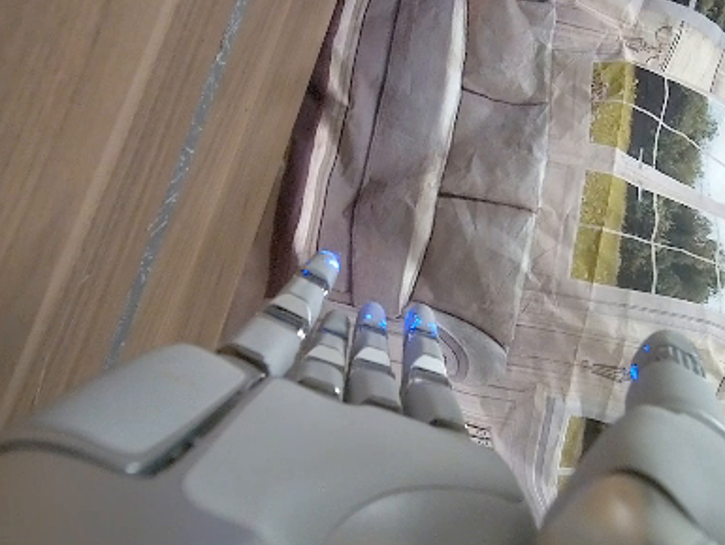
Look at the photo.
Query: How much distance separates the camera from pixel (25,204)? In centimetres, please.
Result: Roughly 20.3cm.
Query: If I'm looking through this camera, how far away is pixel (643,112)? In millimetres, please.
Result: Roughly 601mm.
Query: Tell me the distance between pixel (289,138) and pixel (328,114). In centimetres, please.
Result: Roughly 6.9cm.
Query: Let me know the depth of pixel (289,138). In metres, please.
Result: Roughly 0.594m.
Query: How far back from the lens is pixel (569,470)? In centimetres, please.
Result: Roughly 57.6cm.
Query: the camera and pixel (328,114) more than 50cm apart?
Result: Yes.
